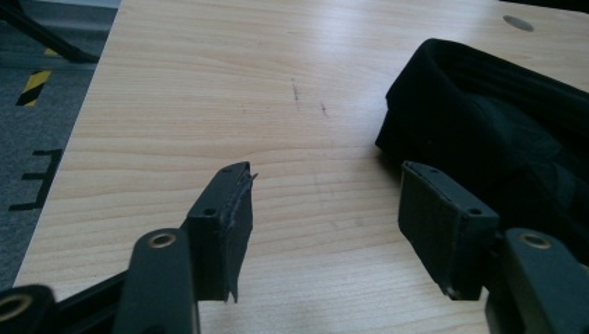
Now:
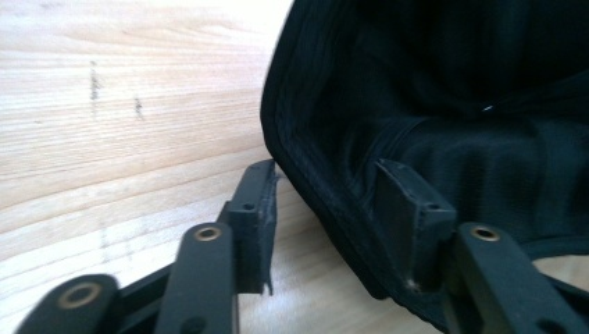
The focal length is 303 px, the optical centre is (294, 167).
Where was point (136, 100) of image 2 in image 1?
[322, 105]
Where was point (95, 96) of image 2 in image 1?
[296, 98]
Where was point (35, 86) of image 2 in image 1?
[262, 88]
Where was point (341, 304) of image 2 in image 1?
hidden
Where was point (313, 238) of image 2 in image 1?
hidden
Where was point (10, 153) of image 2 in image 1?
[256, 122]
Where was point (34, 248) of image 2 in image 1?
[278, 176]
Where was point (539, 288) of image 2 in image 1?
on the gripper
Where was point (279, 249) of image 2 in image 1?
hidden
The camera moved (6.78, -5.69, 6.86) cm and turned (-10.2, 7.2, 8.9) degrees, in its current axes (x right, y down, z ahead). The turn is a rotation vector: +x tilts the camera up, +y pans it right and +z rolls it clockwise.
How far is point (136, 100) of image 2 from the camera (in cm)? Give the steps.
In image 1: (322, 105)
Lens distortion: small
Corrected for the turn = (322, 105) rotated by (10.2, -7.2, -8.9) degrees = (270, 46)
Disparity in x = 270 - 136 = 134 px
Pixels from centre = 270 - 294 = -24 px
Depth = (focal length * move right - pixels from centre * move ahead) / disparity = (303 * 6.78 - (-24) * 6.86) / 134 = (2054.34 - (-164.64)) / 134 = 2218.98 / 134 = 16.6 cm
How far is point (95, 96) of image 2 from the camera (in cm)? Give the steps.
In image 1: (296, 98)
Lens distortion: small
Corrected for the turn = (296, 98) rotated by (10.2, -7.2, -8.9) degrees = (241, 41)
Disparity in x = 241 - 95 = 146 px
Pixels from centre = 241 - 294 = -53 px
Depth = (focal length * move right - pixels from centre * move ahead) / disparity = (303 * 6.78 - (-53) * 6.86) / 146 = (2054.34 - (-363.58)) / 146 = 2417.92 / 146 = 16.6 cm
